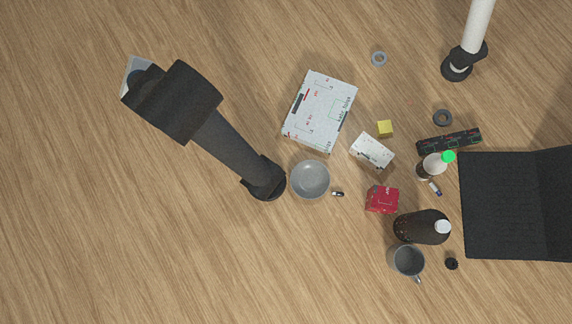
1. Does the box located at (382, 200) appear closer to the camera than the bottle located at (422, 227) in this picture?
No.
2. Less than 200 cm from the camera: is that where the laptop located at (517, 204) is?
Yes.
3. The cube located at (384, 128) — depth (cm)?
About 107.4 cm.
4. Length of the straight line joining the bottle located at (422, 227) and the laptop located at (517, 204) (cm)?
About 43.8 cm.
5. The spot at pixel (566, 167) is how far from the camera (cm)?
About 96.3 cm.
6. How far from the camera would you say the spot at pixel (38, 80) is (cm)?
About 127.5 cm.
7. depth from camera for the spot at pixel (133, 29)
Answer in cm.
About 128.3 cm.
